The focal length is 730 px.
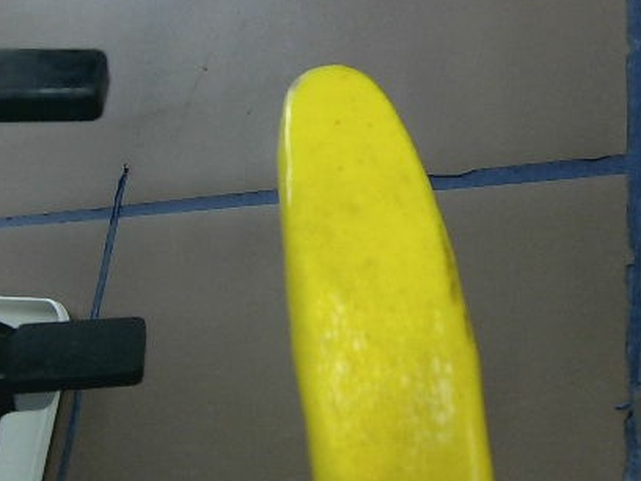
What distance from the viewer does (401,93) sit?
16.98 inches

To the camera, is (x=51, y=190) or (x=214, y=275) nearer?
(x=214, y=275)

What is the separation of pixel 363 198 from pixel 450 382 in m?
0.038

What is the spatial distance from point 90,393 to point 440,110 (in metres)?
0.332

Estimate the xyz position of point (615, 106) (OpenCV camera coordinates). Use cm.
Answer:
(14.4, -6.5, 34.6)

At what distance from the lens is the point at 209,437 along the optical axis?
1.519 feet

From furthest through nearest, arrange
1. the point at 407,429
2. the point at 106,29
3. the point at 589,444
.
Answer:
the point at 106,29
the point at 589,444
the point at 407,429

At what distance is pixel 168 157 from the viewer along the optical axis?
55.8 centimetres

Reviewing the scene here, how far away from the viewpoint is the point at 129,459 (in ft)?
1.654

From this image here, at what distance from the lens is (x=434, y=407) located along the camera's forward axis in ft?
0.398

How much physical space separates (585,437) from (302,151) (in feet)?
0.778

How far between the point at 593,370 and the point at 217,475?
23.8cm

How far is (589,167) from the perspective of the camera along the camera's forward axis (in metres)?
0.348

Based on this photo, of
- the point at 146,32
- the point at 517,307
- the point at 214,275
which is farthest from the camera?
the point at 146,32

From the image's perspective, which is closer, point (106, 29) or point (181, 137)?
point (181, 137)

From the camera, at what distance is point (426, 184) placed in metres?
0.145

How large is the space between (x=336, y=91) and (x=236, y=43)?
0.409m

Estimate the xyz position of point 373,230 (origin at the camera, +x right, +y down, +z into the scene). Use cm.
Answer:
(1.0, -0.2, 13.5)

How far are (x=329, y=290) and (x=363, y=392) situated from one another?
0.019 m

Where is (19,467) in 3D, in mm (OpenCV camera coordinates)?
(-231, 174, 577)

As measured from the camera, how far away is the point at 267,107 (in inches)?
19.79

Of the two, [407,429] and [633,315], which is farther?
[633,315]

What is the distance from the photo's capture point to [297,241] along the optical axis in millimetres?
138
